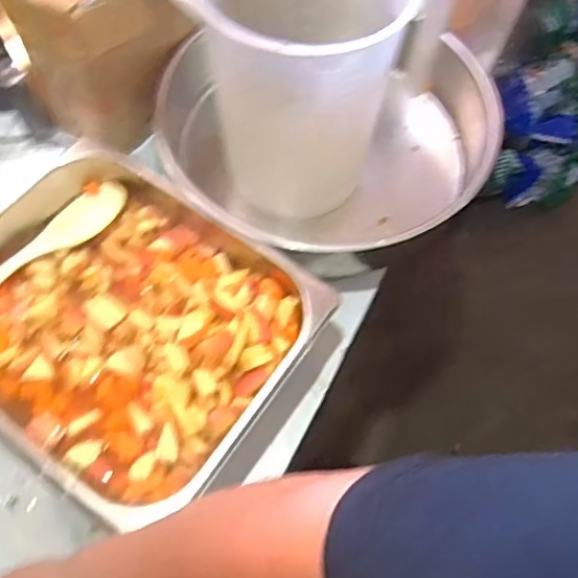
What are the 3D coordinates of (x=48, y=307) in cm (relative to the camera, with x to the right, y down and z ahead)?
(-22.9, 1.7, 58.6)

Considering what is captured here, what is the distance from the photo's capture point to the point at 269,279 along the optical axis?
1.930ft

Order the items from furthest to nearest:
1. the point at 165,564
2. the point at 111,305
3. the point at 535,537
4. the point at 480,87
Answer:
the point at 480,87
the point at 111,305
the point at 165,564
the point at 535,537

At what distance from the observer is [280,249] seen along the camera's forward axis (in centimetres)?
57.5

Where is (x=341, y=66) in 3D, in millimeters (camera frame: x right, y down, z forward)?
(42, -180, 473)

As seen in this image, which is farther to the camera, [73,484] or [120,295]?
[120,295]

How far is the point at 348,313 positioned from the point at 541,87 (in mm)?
1167

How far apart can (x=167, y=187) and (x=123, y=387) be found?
0.197 meters

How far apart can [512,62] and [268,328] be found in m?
1.253

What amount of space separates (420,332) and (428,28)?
0.947 m

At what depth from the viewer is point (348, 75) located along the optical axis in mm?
486

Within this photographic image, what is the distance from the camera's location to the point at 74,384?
56.8 cm

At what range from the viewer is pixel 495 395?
4.726 ft

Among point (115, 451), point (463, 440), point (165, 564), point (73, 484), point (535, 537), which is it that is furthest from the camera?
point (463, 440)

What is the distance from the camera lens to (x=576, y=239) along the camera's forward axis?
5.013ft

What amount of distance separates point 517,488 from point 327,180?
43.2cm

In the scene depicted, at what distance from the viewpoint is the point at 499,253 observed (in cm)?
149.7

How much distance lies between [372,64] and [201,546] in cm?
37.9

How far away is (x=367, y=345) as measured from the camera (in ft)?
4.690

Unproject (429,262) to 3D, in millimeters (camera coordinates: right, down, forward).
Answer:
(346, -66, 1484)

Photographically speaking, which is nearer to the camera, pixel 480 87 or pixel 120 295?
pixel 120 295

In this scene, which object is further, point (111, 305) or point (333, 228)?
point (333, 228)

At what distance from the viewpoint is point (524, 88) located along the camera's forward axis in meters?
1.405
